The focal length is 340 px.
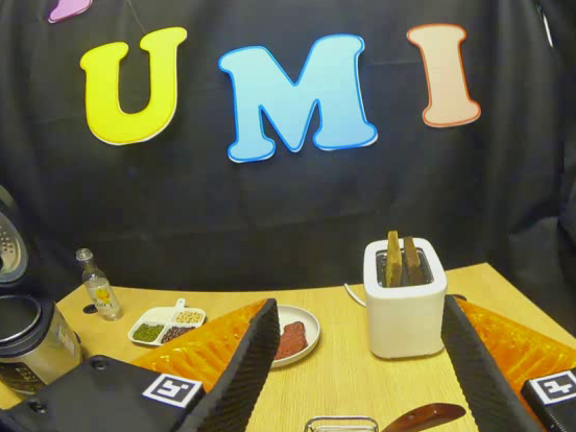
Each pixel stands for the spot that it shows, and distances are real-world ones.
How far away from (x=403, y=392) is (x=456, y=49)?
0.914 m

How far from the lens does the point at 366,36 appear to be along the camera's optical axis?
0.721 meters

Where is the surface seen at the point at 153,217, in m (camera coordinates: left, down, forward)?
(0.381, 0.018, 0.887)

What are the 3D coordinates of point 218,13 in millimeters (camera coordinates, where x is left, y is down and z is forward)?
(221, -596, 725)

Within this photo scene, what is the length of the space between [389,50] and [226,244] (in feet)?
2.409

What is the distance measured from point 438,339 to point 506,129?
676mm

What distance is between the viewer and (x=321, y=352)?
566 mm

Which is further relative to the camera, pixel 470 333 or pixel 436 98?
pixel 436 98

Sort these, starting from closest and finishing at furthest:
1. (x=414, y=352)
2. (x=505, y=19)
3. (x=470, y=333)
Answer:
1. (x=470, y=333)
2. (x=414, y=352)
3. (x=505, y=19)

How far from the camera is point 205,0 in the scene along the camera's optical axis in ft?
2.347

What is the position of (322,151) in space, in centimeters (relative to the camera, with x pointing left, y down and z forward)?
(-8.6, -18.1, 81.4)

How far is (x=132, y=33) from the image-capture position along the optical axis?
0.746 metres

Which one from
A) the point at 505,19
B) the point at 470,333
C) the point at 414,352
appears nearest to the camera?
the point at 470,333

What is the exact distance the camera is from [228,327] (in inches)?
4.98

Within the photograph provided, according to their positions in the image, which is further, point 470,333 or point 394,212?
point 394,212

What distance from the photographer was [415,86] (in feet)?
2.454

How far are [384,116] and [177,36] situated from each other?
61.3 centimetres

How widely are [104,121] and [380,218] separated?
824mm

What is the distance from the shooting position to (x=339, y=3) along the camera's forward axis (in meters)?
0.699

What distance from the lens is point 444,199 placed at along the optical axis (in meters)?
0.828

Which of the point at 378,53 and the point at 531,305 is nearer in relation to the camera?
the point at 531,305

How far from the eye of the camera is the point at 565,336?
0.385m

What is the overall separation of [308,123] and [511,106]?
0.573 m
